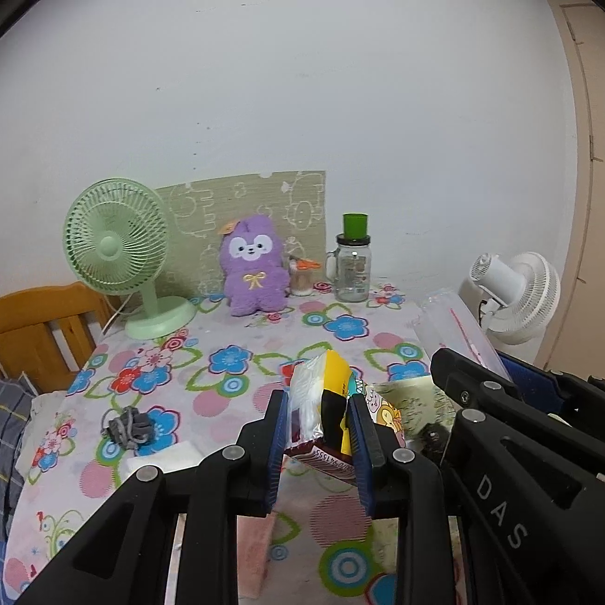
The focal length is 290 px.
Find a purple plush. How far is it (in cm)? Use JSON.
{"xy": [256, 282], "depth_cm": 56.5}
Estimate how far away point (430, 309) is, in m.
0.152
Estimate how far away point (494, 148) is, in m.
0.629
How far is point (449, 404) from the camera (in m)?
0.268
